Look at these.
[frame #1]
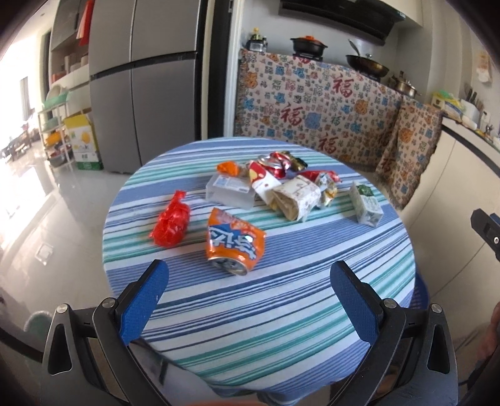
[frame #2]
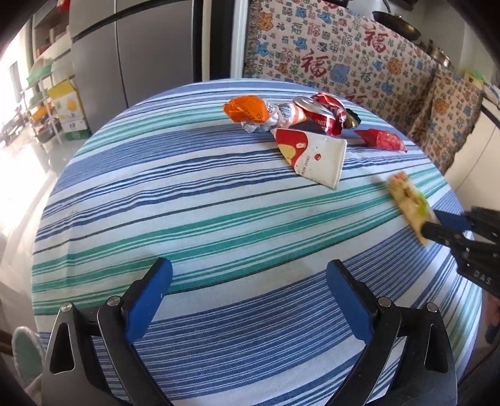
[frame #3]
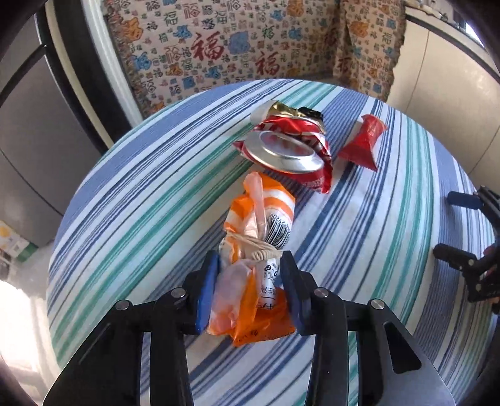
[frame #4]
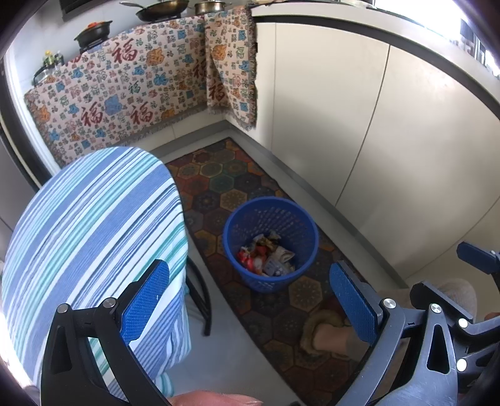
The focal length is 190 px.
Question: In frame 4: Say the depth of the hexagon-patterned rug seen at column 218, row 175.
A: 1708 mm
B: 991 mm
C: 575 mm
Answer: B

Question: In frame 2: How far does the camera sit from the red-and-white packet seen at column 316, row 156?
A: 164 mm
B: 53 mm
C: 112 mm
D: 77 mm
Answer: A

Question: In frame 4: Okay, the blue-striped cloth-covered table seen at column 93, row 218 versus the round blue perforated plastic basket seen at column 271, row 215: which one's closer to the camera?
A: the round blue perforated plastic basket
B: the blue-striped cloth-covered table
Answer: B

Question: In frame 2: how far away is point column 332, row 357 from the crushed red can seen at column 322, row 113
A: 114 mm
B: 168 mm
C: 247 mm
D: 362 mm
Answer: C

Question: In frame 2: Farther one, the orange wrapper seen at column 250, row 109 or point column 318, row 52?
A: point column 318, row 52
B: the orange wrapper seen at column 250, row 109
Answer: A

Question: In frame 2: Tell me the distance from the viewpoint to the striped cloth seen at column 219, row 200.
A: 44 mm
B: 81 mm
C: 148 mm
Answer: C

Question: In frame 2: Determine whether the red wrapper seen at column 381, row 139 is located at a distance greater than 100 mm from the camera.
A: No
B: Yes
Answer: B

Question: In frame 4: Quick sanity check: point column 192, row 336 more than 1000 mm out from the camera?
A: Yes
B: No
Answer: B

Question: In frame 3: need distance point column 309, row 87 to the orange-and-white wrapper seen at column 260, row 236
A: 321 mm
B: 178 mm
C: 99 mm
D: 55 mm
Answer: A

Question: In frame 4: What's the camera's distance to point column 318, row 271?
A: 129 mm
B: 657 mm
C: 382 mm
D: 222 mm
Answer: B

